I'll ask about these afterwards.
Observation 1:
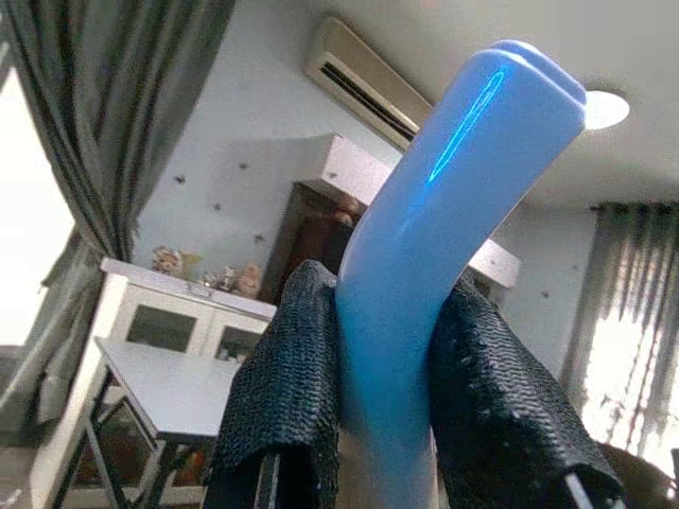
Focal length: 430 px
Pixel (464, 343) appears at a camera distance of 0.07 m.
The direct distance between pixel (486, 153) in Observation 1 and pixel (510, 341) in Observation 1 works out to 0.03 m.
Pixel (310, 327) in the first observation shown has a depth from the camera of 0.07 m.
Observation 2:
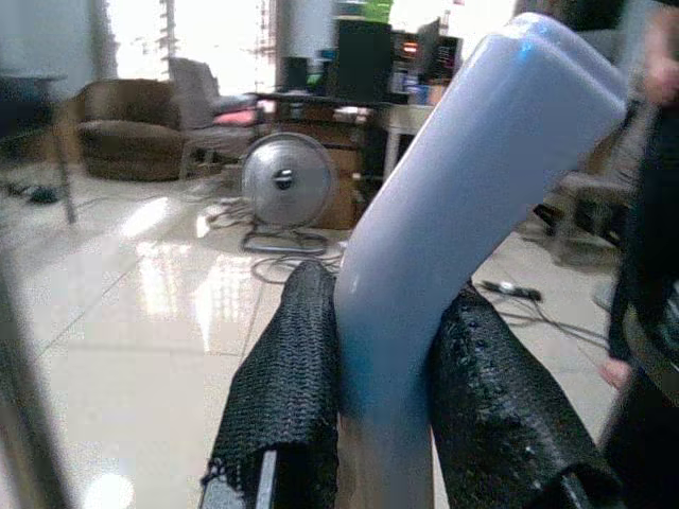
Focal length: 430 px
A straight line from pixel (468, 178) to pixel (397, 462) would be 0.06 m long.
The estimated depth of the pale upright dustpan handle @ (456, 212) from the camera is 0.07 m.
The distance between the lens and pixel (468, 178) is 0.07 m.
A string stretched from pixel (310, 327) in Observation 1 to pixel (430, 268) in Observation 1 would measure 0.02 m.
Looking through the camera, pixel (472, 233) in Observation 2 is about 0.07 m away.
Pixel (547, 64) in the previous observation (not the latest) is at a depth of 0.07 m.
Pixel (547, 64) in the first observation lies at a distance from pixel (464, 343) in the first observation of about 0.05 m.
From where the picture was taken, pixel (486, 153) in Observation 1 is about 0.07 m away.
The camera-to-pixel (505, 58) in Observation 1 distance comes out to 0.07 m.
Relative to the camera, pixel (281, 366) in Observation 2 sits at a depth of 0.06 m.
